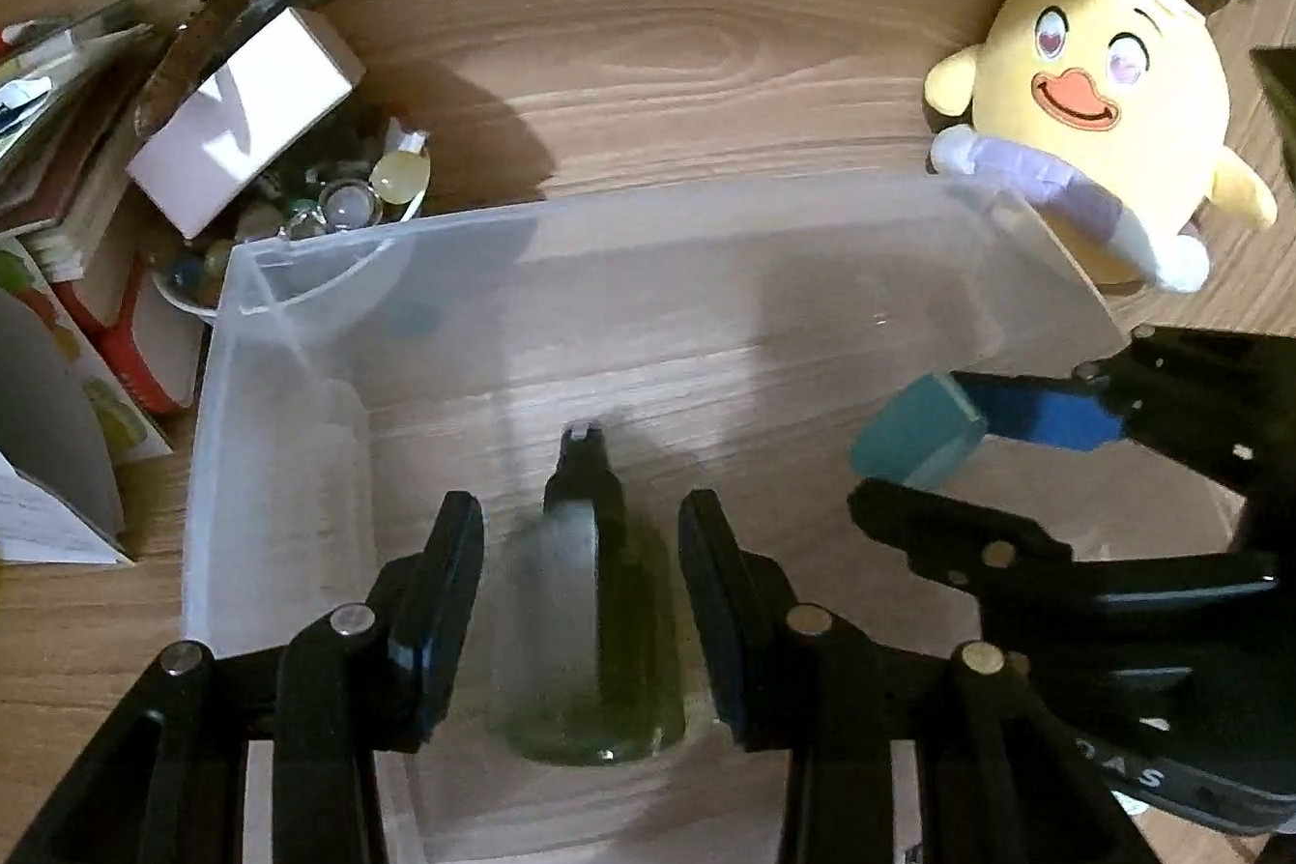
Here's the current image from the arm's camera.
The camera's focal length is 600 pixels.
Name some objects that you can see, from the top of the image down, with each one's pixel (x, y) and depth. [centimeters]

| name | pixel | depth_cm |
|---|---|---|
| small white box | [296, 69] | 13.9 |
| book | [94, 301] | 13.4 |
| book | [154, 347] | 16.2 |

